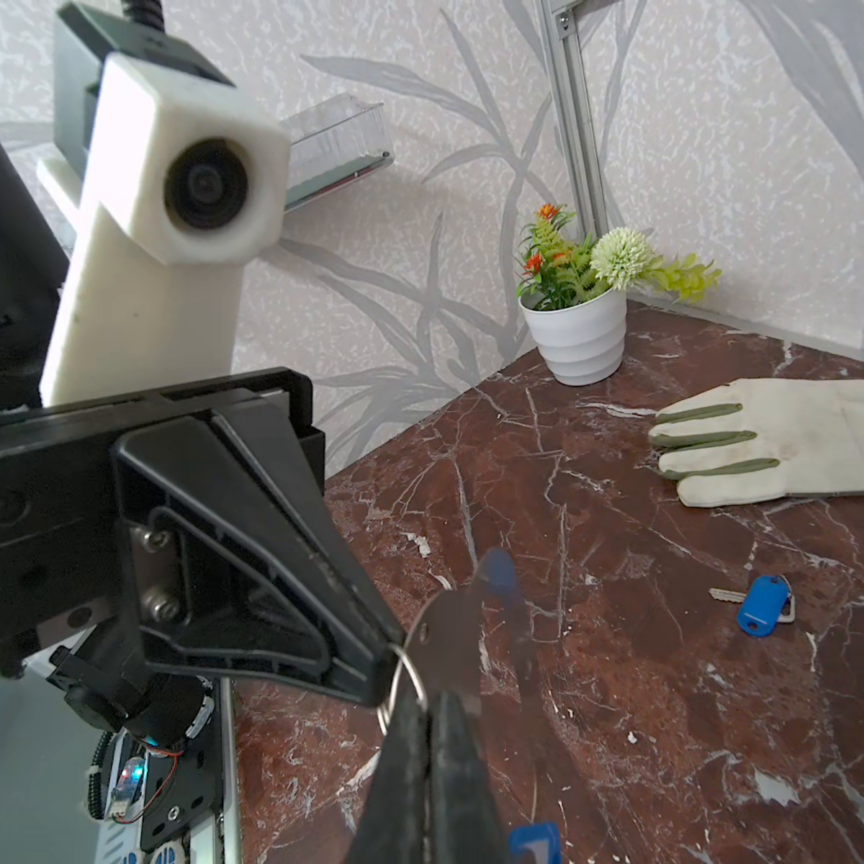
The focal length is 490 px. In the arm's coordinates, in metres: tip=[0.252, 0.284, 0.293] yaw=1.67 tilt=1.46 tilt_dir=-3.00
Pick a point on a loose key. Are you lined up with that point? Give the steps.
Loose key: pixel (760, 603)
Going straight down, the gripper lands: below the picture
Error right in the picture ≈ 0.158 m
Error up in the picture ≈ 0.186 m
Picture right, in the arm's axes = (cos(yaw), sin(yaw)) = (cos(1.67), sin(1.67)) = (-0.099, 0.995)
Picture up, in the arm's axes = (-sin(yaw), cos(yaw)) = (-0.995, -0.099)
Move = error right × picture right + error up × picture up = 0.158 × (-0.099, 0.995) + 0.186 × (-0.995, -0.099) = (-0.201, 0.139) m
Target = tip + move = (0.252, 0.284) + (-0.201, 0.139) = (0.051, 0.423) m
Distance to move = √((-0.201)² + 0.139²) = 0.244 m
Lined up (within 0.02 m)? 0.244 ≥ 0.02, so no
